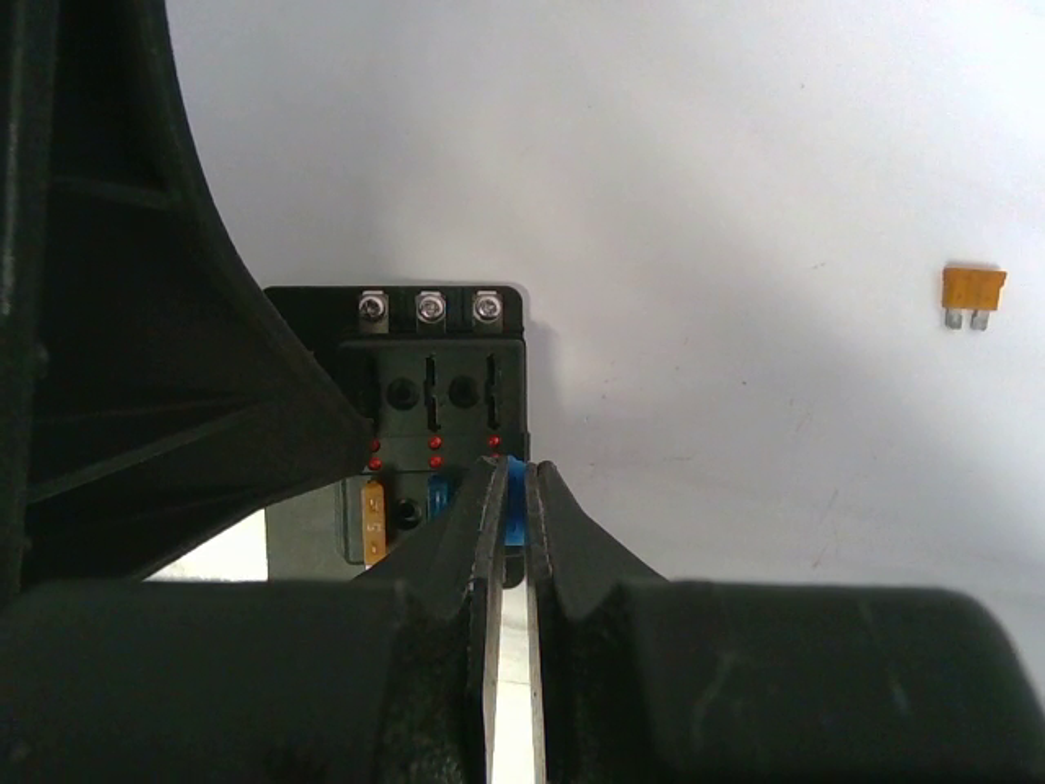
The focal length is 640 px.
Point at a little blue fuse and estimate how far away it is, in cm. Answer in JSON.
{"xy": [516, 494], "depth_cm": 11.7}
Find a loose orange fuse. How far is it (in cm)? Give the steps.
Position in the image: (973, 291)
Edge pixels: (971, 328), (975, 265)
Span in pixels = sqrt((975 - 971)^2 + (328 - 265)^2) = 63 px
Actual span: about 1.9 cm
Distance from the camera = focal length * actual span / span in pixels = 640 * 1.9 / 63 = 19.3 cm
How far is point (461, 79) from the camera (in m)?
0.172
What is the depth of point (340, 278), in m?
0.171
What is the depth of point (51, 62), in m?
0.065
